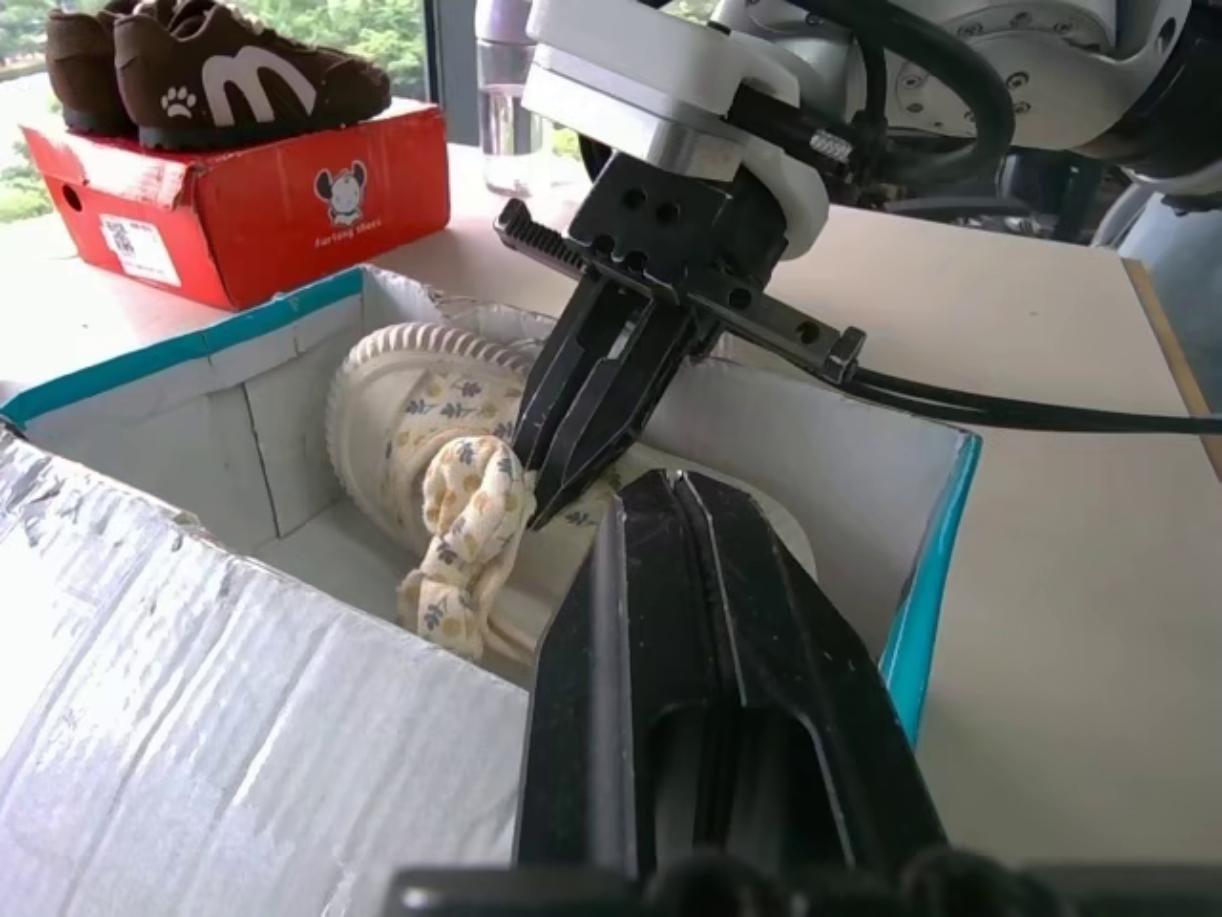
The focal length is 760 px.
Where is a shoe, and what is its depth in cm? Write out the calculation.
Position in the image: (210, 81)
Opposite edges: (119, 83), (356, 57)
Span in pixels = sqrt((356 - 119)^2 + (83 - 57)^2) = 238 px
Actual span ≈ 12.4 cm
Depth = focal length * actual span / span in pixels = 760 * 12.4 / 238 = 39.6 cm
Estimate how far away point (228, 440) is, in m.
0.226
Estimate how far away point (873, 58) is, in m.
0.189
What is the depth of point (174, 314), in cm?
42.0
